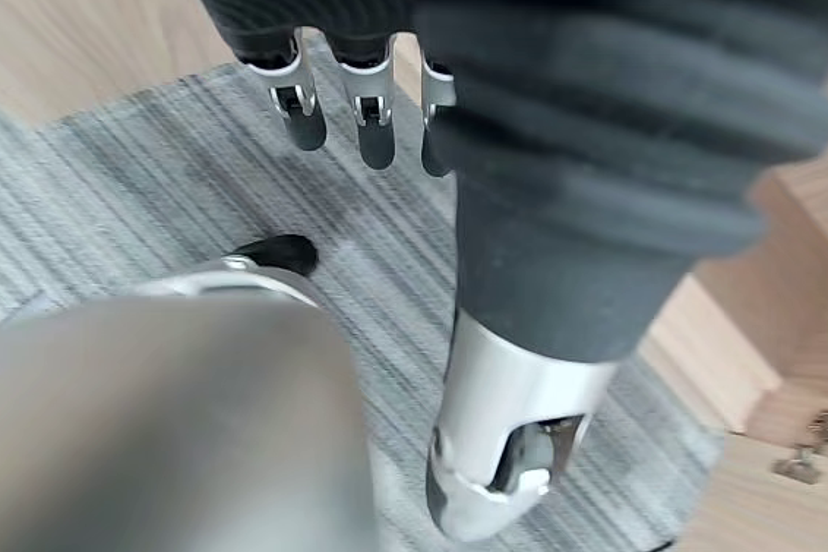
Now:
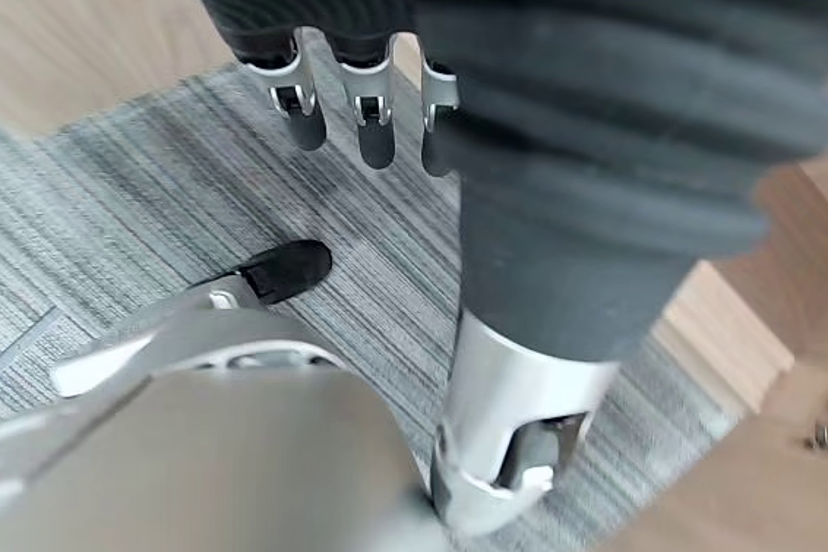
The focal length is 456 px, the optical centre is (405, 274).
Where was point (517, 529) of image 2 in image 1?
[491, 545]
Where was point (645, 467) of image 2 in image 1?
[625, 486]
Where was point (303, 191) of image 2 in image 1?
[293, 190]
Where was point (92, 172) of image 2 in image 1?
[90, 162]
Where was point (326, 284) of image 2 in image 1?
[310, 282]
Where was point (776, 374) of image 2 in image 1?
[760, 394]
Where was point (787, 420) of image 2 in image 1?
[773, 442]
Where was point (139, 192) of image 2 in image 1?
[133, 184]
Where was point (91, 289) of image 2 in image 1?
[79, 275]
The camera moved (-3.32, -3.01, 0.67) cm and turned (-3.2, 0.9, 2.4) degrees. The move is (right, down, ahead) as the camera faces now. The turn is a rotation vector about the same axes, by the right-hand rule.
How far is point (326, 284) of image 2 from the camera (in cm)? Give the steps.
Match in image 1: (310, 282)
Lens distortion: small
Corrected for the turn = (310, 282) rotated by (3.2, -0.9, -2.4) degrees = (302, 261)
Shift in x = 302 - 326 = -24 px
Pixels from centre = 302 - 405 = -103 px
Depth = (focal length × move right - pixels from centre × move ahead) / shift = (456 × (-3.32) - (-103) × 0.67) / (-24) = (-1513.92 - (-69.01)) / (-24) = -1444.91 / (-24) = 60.2 cm
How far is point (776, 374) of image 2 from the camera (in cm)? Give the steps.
Match in image 1: (760, 394)
Lens distortion: small
Corrected for the turn = (760, 394) rotated by (3.2, -0.9, -2.4) degrees = (749, 352)
Shift in x = 749 - 776 = -27 px
Pixels from centre = 749 - 405 = 344 px
Depth = (focal length × move right - pixels from centre × move ahead) / shift = (456 × (-3.32) - 344 × 0.67) / (-27) = (-1513.92 - 230.48) / (-27) = -1744.4 / (-27) = 64.6 cm
